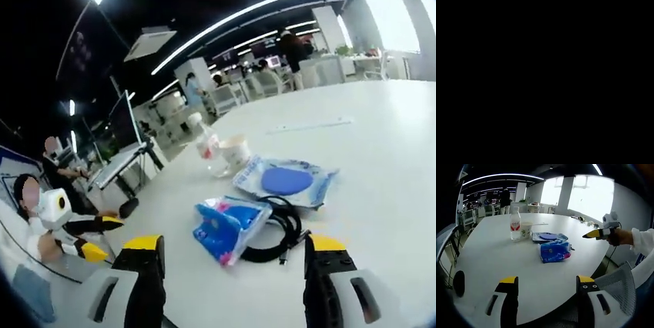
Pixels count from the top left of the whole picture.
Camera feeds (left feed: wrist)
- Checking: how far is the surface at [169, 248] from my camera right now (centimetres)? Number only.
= 29.3
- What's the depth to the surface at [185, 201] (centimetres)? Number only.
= 41.5
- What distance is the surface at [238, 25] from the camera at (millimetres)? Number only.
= 3758
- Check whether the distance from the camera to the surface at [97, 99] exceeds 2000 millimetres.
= yes
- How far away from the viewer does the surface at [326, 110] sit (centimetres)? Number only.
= 49.4
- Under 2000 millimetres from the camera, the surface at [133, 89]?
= no
